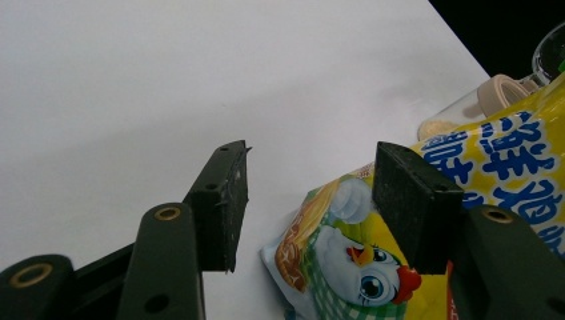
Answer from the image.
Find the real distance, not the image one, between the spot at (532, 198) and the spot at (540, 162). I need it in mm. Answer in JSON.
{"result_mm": 14}
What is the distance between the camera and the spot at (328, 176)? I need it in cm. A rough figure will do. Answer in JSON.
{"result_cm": 25}
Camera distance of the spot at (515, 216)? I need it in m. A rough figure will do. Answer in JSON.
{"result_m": 0.07}
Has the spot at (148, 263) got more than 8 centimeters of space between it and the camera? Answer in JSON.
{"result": false}
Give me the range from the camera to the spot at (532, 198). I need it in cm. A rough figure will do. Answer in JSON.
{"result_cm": 11}
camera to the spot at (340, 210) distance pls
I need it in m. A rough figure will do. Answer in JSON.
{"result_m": 0.16}
